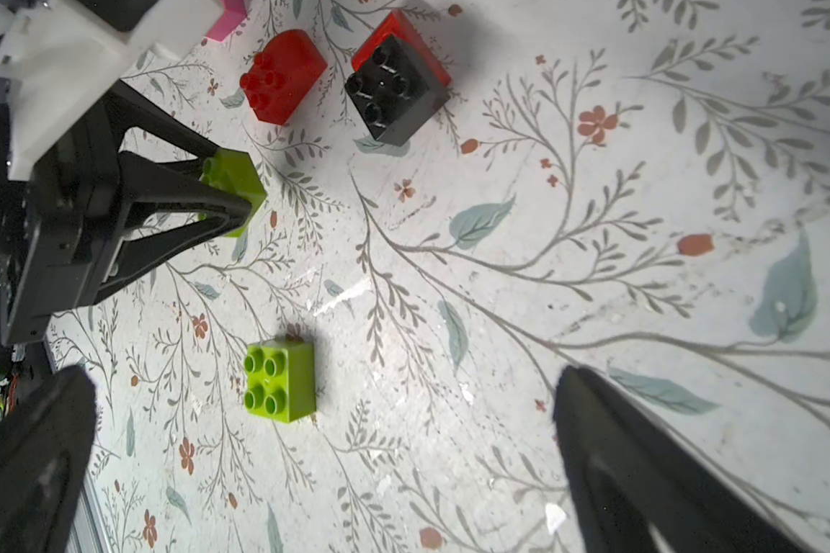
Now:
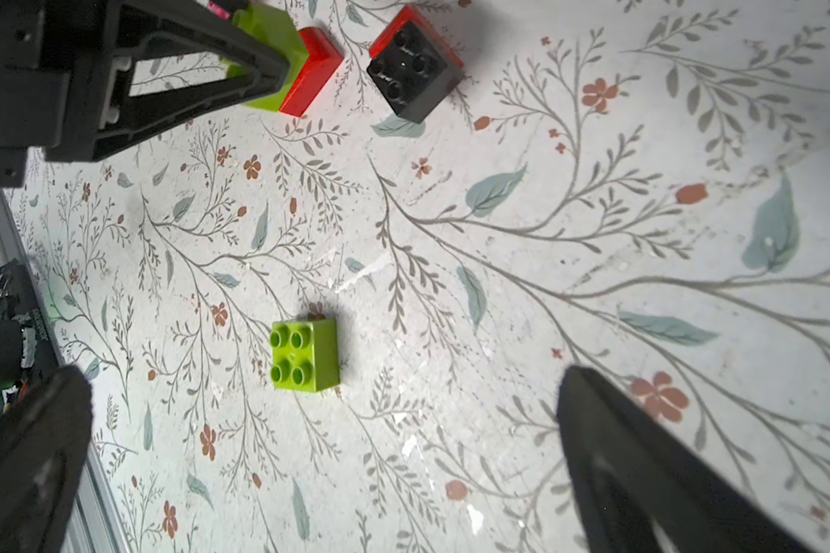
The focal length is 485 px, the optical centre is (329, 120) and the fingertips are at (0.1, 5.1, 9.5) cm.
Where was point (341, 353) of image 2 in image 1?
[318, 379]
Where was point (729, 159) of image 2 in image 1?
[740, 209]
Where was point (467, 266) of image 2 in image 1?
[449, 301]
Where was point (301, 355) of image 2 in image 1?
[275, 383]
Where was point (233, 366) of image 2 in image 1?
[211, 381]
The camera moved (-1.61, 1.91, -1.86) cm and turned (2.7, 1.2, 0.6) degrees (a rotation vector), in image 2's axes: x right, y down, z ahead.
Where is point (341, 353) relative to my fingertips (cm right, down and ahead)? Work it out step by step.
In image 1: (318, 379)
Lens distortion: small
Without the rotation = (318, 379) rotated by (-2.7, -1.2, -0.6) degrees = (310, 409)
Shift in y = 409 - 353 = 56 px
Pixels from centre = 409 - 120 = 289 px
Depth = (focal length × move down - pixels from centre × move ahead) / shift = (485 × 1.91 - 289 × (-1.86)) / 56 = (926.35 - (-537.54)) / 56 = 1463.89 / 56 = 26.1 cm
Right of the camera ≈ 0.6 cm
Down from the camera ≈ 11.7 cm
Offset = (right, down, depth) - fingertips = (0.6, 11.7, 26.1) - (0.1, 5.1, 9.5) = (0.5, 6.6, 16.6) cm
Between the fingers? no
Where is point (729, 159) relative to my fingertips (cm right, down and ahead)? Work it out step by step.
In image 1: (740, 209)
Lens distortion: small
Without the rotation = (740, 209) rotated by (-2.7, -1.2, -0.6) degrees = (728, 227)
Shift in y = 227 - 159 = 68 px
Pixels from centre = 227 - 120 = 107 px
Depth = (focal length × move down - pixels from centre × move ahead) / shift = (485 × 1.91 - 107 × (-1.86)) / 68 = (926.35 - (-199.02)) / 68 = 1125.37 / 68 = 16.5 cm
Right of the camera ≈ 13.7 cm
Down from the camera ≈ 1.2 cm
Offset = (right, down, depth) - fingertips = (13.7, 1.2, 16.5) - (0.1, 5.1, 9.5) = (13.6, -3.9, 7.0) cm
Between the fingers? no
